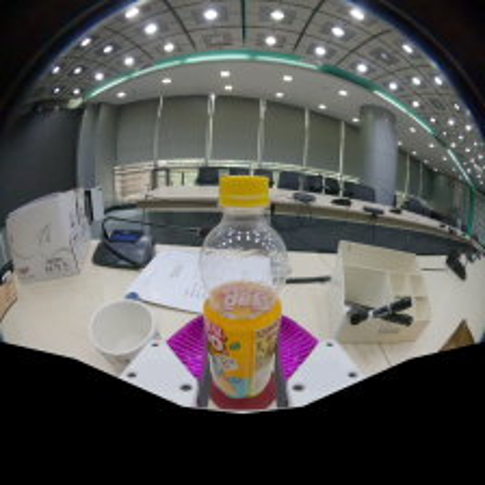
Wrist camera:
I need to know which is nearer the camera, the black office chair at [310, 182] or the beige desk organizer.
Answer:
the beige desk organizer
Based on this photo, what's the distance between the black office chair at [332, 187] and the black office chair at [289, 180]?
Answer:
169.2 cm
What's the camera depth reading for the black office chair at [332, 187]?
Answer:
515.8 cm
